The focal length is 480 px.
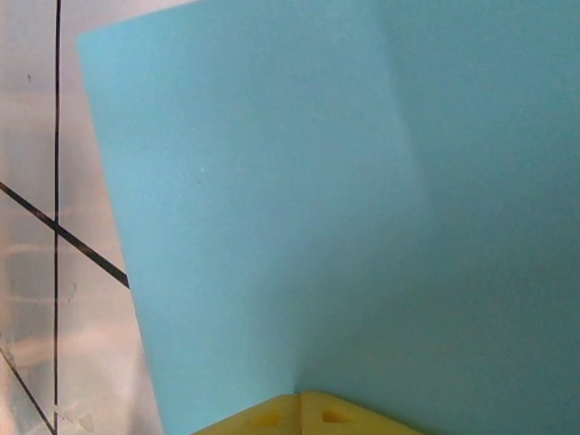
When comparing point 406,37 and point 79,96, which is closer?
point 406,37

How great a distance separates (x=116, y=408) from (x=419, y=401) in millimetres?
126

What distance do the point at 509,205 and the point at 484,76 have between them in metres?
0.02

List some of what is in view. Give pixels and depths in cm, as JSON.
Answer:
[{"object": "sheet", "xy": [388, 189], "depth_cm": 7.2}]

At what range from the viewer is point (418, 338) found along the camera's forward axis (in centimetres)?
7.3

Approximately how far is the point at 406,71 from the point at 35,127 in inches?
7.14

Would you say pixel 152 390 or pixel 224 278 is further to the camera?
pixel 152 390

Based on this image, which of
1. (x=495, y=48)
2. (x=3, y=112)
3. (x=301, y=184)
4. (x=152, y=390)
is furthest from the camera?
(x=3, y=112)

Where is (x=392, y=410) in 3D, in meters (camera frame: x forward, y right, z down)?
(0.078, 0.017, 0.032)

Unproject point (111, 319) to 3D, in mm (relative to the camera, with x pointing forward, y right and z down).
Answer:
(161, -60, 35)

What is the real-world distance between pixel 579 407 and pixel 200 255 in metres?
0.07

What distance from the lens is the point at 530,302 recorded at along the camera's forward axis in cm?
6.2

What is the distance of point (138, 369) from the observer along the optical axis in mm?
149

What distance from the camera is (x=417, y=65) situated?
6.7 cm

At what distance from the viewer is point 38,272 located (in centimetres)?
21.4

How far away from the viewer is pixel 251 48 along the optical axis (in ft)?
0.28

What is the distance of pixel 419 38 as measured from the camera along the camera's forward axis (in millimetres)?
67

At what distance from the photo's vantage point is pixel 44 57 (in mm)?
188
